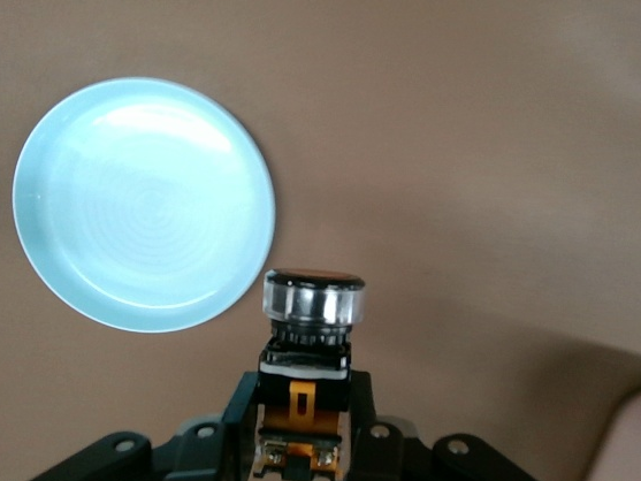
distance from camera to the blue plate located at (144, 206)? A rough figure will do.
34cm.
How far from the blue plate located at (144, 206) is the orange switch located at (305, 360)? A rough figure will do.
25cm.
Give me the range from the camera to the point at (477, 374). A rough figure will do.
38cm.
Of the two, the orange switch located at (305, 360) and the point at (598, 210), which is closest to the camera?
The orange switch located at (305, 360).
